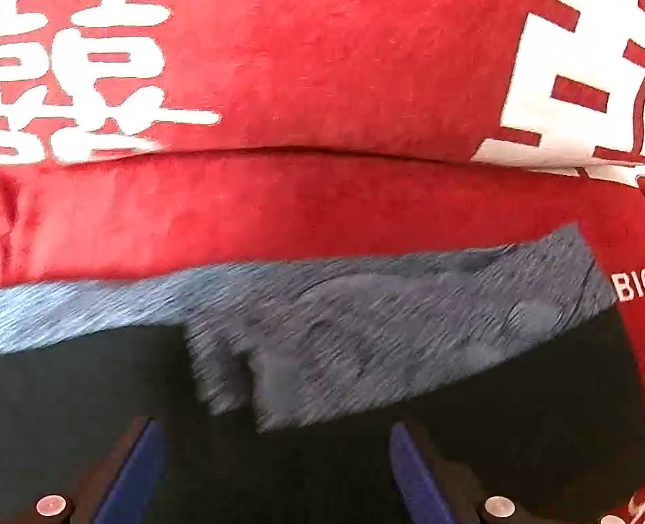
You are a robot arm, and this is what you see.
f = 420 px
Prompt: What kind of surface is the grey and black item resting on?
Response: It is resting on a red cloth surface with white printing.

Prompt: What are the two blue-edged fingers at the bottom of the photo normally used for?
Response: They are gripper fingers, used for grasping and picking up objects.

Prompt: what is distance between the spot at pixel x=3, y=448 and the spot at pixel x=273, y=23
Response: 26 cm.

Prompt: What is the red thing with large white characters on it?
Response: It is a piece of red fabric printed with white characters.

Prompt: I'd like to know the distance between point x=616, y=365 and point x=541, y=438.
Response: 8 cm.

Prompt: Estimate the camera's range to point x=420, y=297.
Response: 20 cm.

Prompt: What is the depth value of the spot at pixel x=273, y=23?
Response: 19 cm.

